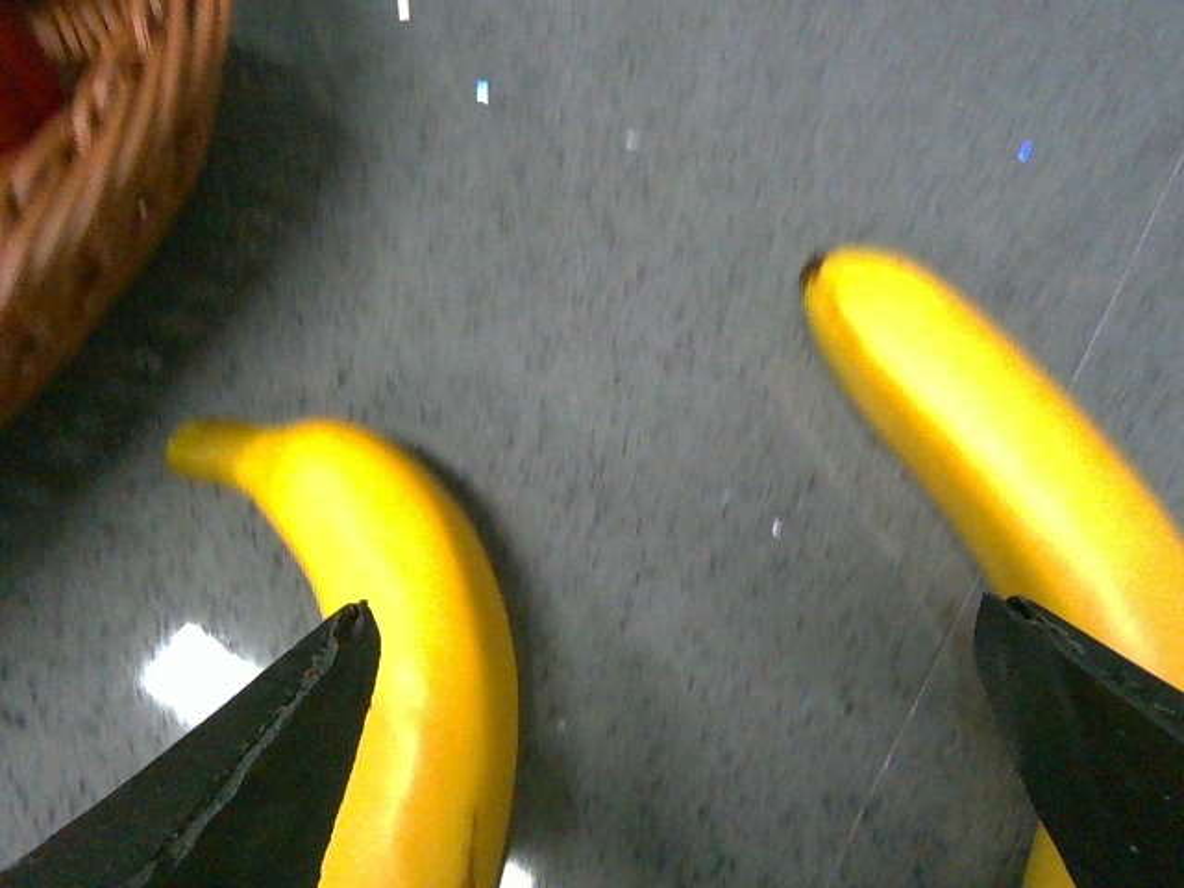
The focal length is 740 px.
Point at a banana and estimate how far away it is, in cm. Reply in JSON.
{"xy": [1062, 528], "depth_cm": 16.1}
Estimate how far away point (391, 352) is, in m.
0.213
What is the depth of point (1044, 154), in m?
0.238
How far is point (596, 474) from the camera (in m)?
0.201
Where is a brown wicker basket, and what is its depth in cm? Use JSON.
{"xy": [93, 195], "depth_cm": 15.2}
